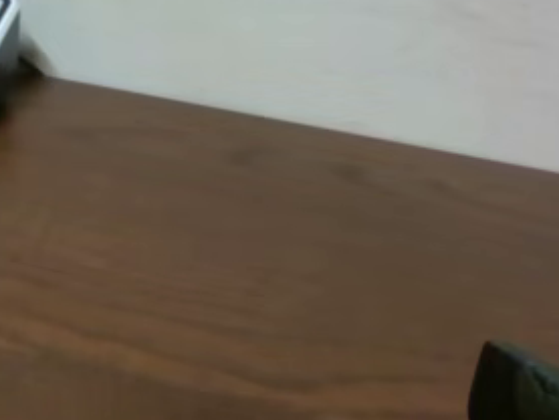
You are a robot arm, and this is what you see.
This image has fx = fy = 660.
(1) How far is the brown tabletop at (299, 313) from where the picture was taken, in mm?
Solution: The distance from the camera to the brown tabletop at (299, 313) is 388 mm.
(2) How far off is the brown tabletop at (299, 313) from the point at (116, 237), in mm?
Solution: The 3D distance between the point at (116, 237) and the brown tabletop at (299, 313) comes to 121 mm.
(3) Need depth of the point at (73, 223) from the camera. Give it in mm.
Solution: The point at (73, 223) has a depth from the camera of 407 mm.
(4) What's the depth to the point at (378, 85), in mm?
Solution: The point at (378, 85) sits 608 mm from the camera.
(5) What is the distance between the camera and the point at (116, 237), in mm?
Solution: Relative to the camera, the point at (116, 237) sits at a depth of 405 mm.
(6) How far apart, point to point, are the point at (73, 223) and the point at (109, 148), in mm?
Solution: The straight-line distance between the point at (73, 223) and the point at (109, 148) is 111 mm.
(7) The point at (109, 148) vs the point at (7, 271): is the first one farther from the camera?
Solution: yep
(8) Is the point at (61, 3) further back in the scene than the point at (3, 150)?
Solution: yep
